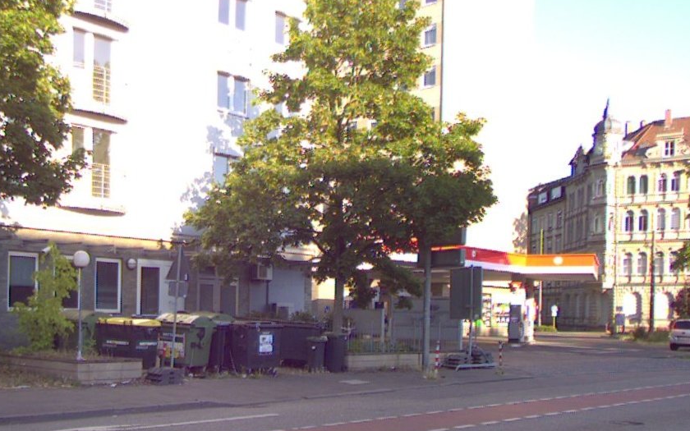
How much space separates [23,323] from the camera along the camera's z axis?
59.0 feet

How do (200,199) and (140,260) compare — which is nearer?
(140,260)

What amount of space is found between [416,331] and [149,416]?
1368cm

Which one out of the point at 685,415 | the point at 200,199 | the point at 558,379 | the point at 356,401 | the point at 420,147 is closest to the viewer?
the point at 685,415

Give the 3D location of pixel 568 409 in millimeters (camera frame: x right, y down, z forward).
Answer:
(3788, 3244, 14863)

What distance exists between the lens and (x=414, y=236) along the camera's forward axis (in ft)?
78.8

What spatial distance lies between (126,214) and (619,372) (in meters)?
15.4

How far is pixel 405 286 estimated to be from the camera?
27.6 m

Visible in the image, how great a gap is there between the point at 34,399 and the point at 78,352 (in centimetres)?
290

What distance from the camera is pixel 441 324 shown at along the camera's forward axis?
2819 centimetres

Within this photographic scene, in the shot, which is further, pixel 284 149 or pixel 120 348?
pixel 284 149

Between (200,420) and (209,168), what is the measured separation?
1661cm

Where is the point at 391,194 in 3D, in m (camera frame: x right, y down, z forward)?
(1.10, -0.51, 21.81)

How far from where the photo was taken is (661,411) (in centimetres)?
1470

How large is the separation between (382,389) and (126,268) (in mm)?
9711

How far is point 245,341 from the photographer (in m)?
20.0

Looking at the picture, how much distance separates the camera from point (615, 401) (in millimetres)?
16465

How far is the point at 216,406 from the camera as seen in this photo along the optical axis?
14435mm

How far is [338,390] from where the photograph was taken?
18020 mm

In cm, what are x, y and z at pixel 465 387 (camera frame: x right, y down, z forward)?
(273, 387, 1960)

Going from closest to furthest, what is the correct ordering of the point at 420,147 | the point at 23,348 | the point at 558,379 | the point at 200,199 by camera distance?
the point at 23,348, the point at 558,379, the point at 420,147, the point at 200,199

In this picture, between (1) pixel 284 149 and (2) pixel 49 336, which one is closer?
(2) pixel 49 336

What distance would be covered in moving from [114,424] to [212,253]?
12.0 meters
